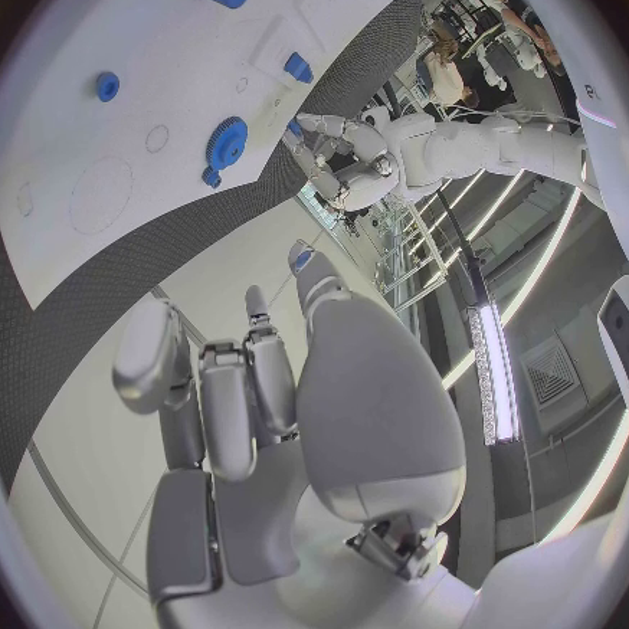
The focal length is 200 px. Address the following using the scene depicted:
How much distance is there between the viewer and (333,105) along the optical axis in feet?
1.16

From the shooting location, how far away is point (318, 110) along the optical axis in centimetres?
32.6

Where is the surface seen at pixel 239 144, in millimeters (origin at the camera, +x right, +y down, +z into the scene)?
(-93, -172, 200)

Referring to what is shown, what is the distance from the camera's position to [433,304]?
259.8cm

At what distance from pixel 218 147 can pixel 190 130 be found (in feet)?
0.14

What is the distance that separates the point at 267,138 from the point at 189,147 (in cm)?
16.0

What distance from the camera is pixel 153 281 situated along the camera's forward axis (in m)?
0.26

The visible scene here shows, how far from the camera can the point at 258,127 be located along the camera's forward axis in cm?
23.0

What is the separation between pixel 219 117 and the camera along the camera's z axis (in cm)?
15.9

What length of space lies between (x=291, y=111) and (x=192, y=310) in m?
0.99

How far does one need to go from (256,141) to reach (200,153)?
0.11 m

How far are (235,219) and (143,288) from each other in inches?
9.61

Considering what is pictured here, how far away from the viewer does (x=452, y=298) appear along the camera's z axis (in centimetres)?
234.9

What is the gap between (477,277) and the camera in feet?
1.76

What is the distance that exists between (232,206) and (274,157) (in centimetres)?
11.9

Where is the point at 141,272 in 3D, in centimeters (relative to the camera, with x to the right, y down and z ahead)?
(-25.2, -5.1, 21.5)

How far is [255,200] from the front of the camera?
0.44m

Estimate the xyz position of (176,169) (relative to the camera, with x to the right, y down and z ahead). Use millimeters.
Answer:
(-152, -130, 160)
